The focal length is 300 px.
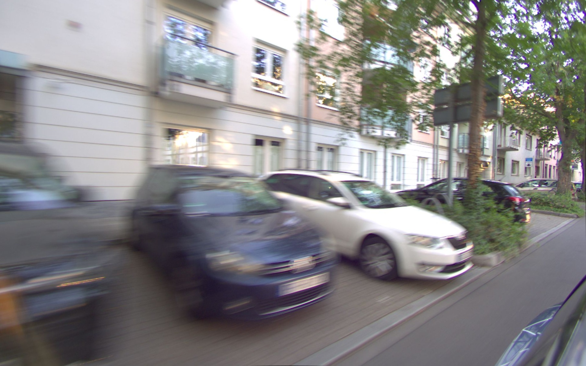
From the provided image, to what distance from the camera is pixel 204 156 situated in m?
9.08

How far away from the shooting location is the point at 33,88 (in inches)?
248

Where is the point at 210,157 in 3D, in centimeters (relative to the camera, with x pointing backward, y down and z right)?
(-912, -65, -236)

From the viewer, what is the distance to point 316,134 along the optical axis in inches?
467

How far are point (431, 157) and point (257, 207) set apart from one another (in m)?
17.2

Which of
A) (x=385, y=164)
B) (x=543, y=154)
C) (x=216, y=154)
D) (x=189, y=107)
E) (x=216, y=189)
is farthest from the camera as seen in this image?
(x=543, y=154)

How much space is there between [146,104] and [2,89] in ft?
10.0

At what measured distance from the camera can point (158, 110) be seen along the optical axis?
7.98 meters

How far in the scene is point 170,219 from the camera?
11.6 feet

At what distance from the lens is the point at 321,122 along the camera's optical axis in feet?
39.4

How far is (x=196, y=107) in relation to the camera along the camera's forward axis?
8.68 metres

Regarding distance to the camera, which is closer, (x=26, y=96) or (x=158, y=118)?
(x=26, y=96)

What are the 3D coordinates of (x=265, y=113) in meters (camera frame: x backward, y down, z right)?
(-10.22, -2.13, -0.79)

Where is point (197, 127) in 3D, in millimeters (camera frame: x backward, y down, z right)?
(-8871, -1480, -2677)

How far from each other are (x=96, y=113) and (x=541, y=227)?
1293 centimetres

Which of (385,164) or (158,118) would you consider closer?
(158,118)

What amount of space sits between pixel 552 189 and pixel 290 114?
581 inches

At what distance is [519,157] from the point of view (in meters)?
31.8

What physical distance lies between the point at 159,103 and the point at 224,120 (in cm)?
192

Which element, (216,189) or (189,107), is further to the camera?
(189,107)

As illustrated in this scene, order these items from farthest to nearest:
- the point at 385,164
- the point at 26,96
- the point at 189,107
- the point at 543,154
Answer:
the point at 543,154, the point at 385,164, the point at 189,107, the point at 26,96

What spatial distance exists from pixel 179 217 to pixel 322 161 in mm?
9473

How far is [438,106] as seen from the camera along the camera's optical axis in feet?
33.5
